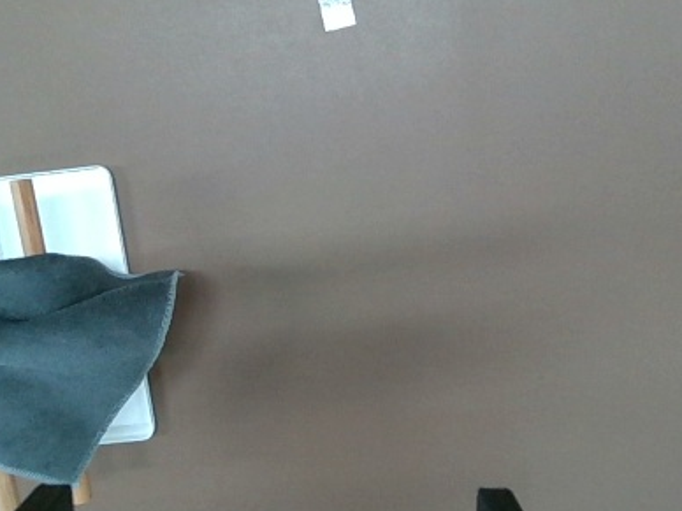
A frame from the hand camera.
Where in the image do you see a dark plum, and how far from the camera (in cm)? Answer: I don't see a dark plum.
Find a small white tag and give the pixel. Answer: (336, 7)
